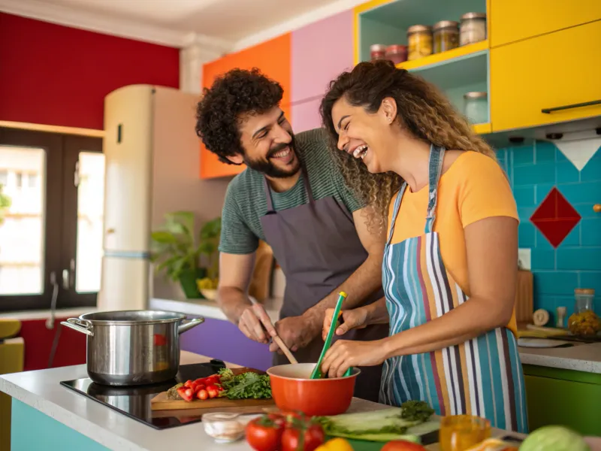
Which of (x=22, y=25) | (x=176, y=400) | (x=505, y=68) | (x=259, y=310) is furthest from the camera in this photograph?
(x=22, y=25)

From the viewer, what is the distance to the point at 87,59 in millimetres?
4312

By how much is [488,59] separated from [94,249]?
3.09m

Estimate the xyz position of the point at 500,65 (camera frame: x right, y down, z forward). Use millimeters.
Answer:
(775, -621, 2471)

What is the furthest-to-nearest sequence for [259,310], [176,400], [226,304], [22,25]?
[22,25] → [226,304] → [259,310] → [176,400]

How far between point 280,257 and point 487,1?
4.46ft

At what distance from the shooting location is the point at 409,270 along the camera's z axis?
4.70 ft

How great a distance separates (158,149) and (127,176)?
0.92ft

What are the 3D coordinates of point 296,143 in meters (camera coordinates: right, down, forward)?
(-0.01, -0.26, 1.99)

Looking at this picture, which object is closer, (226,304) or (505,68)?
(226,304)

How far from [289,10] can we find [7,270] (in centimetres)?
250

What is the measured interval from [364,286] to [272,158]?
18.2 inches

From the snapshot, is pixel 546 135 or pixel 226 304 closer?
pixel 226 304

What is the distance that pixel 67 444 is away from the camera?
1.30 meters

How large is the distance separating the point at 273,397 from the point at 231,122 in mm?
941

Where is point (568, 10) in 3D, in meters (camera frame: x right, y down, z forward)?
(0.95, -0.76, 2.27)

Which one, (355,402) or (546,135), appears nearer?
(355,402)

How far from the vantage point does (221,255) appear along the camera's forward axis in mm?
2156

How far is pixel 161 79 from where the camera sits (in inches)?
182

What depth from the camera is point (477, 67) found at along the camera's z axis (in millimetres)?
2707

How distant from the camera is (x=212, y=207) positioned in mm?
4246

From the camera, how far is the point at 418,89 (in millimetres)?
1489

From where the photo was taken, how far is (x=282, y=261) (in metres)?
2.06
